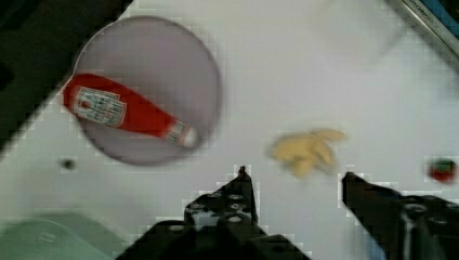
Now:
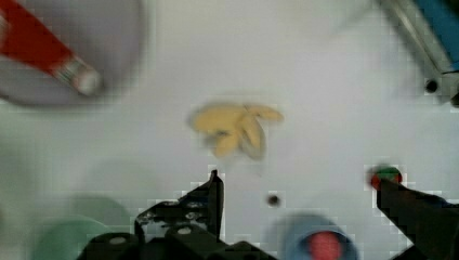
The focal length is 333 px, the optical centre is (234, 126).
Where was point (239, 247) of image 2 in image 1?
on the gripper
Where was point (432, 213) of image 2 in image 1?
on the gripper
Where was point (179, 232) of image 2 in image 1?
on the gripper
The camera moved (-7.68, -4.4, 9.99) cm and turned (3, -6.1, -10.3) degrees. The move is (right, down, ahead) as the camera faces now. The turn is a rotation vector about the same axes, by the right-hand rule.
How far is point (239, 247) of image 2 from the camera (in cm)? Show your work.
In image 1: it moves with the camera, so can't triangulate
Depth ~ 8.6 cm
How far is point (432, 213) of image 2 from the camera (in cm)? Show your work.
In image 1: it moves with the camera, so can't triangulate
Depth ~ 12.6 cm
